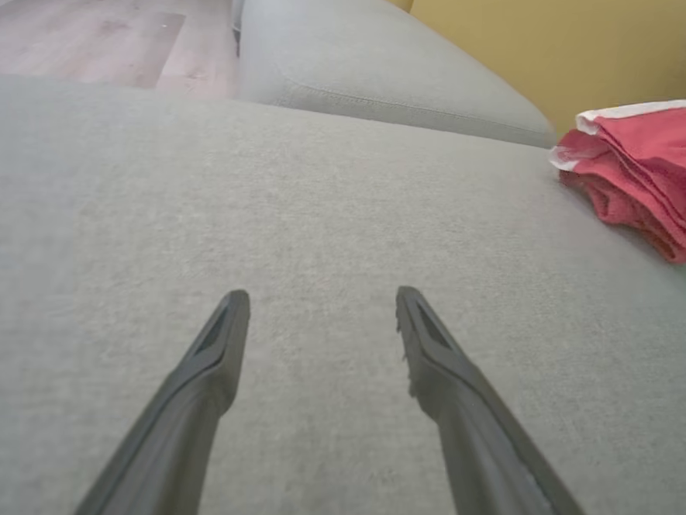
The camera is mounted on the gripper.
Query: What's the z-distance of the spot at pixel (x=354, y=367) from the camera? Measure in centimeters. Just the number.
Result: 16.3
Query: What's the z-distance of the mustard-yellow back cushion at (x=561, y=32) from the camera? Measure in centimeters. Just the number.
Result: 80.0
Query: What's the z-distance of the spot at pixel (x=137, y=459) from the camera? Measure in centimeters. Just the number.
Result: 5.8
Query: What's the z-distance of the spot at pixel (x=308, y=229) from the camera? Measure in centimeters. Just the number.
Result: 21.9
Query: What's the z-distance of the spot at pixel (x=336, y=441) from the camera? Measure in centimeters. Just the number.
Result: 14.0
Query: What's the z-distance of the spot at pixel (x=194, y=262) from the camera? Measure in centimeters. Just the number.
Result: 18.1
